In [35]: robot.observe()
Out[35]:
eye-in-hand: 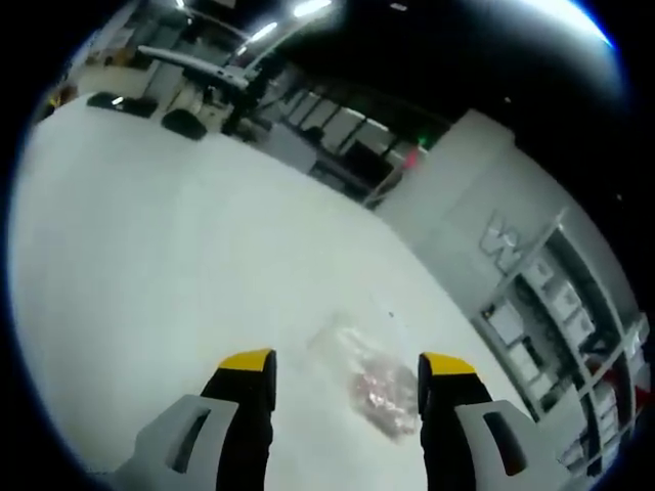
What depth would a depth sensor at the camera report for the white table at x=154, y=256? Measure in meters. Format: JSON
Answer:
{"estimate_m": 0.115}
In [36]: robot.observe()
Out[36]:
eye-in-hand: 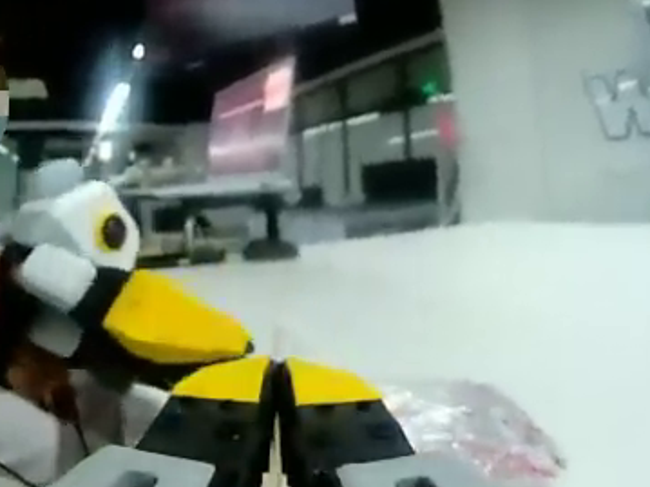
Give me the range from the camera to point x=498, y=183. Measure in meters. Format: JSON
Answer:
{"estimate_m": 2.714}
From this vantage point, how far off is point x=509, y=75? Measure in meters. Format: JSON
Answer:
{"estimate_m": 2.506}
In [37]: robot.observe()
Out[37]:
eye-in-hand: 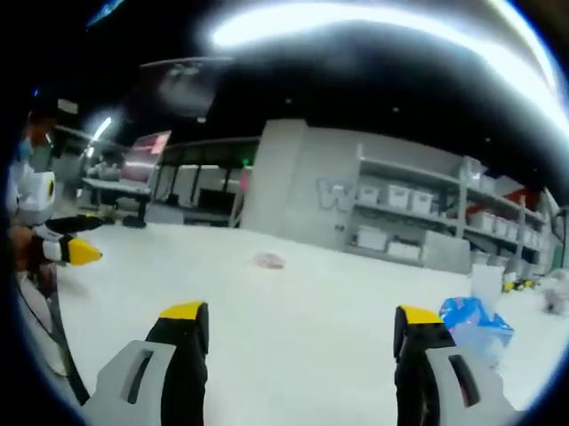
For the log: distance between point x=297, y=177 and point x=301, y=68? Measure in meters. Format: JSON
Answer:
{"estimate_m": 1.759}
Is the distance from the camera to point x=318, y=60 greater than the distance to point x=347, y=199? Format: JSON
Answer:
{"estimate": false}
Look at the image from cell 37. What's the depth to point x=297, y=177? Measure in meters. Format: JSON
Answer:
{"estimate_m": 3.080}
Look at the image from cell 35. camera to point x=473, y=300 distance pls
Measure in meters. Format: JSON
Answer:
{"estimate_m": 2.164}
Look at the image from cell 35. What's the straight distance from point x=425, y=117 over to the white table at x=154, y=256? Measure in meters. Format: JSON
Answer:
{"estimate_m": 4.062}
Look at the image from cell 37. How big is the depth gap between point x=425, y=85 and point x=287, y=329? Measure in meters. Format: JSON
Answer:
{"estimate_m": 1.315}
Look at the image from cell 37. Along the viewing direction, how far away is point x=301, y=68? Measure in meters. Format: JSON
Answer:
{"estimate_m": 1.969}
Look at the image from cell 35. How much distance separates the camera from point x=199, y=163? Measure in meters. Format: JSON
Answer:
{"estimate_m": 0.249}
